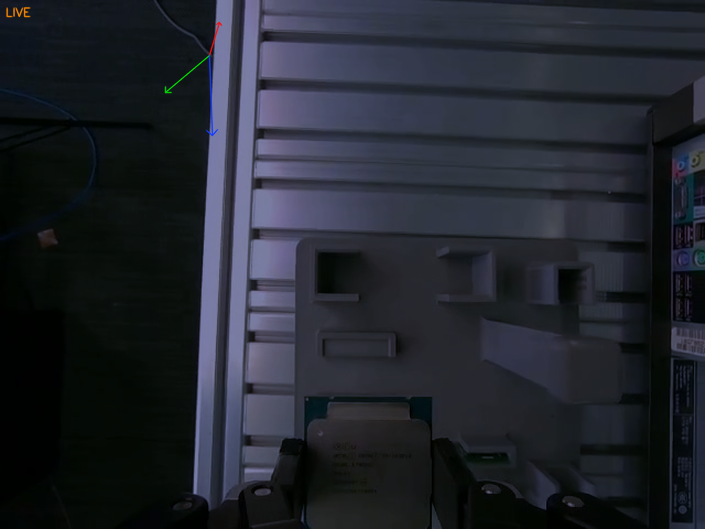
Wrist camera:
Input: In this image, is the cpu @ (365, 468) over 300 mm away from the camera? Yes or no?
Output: No
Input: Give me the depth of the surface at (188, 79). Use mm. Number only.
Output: 1178
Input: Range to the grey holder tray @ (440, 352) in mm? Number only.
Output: 331
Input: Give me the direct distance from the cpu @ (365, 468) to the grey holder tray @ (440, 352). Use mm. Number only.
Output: 198
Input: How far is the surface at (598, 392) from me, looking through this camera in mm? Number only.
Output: 193
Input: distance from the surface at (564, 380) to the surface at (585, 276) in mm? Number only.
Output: 132
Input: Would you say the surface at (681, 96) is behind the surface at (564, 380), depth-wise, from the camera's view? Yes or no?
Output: Yes
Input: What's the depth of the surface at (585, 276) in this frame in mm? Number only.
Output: 300
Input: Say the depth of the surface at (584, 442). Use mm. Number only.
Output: 336
